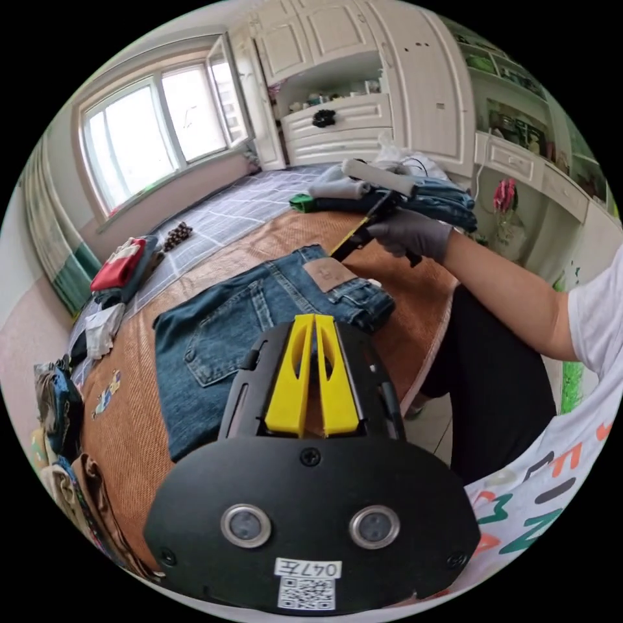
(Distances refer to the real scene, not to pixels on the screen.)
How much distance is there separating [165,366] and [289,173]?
2825mm

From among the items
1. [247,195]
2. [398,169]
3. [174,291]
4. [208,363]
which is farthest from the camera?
[247,195]

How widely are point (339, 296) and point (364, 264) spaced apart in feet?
0.855

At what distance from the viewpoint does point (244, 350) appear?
0.401 meters

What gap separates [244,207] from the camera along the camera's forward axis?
144.7cm

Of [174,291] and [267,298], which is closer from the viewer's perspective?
[267,298]

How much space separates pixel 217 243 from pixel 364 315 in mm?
1033

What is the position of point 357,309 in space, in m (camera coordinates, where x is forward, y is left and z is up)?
(0.369, -0.092, 0.016)

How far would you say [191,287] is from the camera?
2.320 feet

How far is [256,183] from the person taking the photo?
2.224 meters

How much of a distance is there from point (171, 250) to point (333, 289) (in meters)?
1.475

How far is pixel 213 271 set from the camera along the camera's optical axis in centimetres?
75.6

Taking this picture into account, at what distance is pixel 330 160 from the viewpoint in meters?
1.837

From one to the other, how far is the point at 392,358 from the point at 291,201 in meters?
1.099

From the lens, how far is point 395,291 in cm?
50.2

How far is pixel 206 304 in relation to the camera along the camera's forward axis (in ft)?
1.590

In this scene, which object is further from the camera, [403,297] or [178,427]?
[403,297]

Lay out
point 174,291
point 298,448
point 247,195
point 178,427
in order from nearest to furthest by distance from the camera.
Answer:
1. point 298,448
2. point 178,427
3. point 174,291
4. point 247,195

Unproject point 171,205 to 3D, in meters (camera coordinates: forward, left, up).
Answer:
(2.110, 2.316, 1.820)

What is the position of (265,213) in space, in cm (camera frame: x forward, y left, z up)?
(116.4, 34.4, 73.6)

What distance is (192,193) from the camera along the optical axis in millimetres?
2258

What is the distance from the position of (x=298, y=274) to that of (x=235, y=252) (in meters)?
0.520

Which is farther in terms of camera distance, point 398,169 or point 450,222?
point 398,169
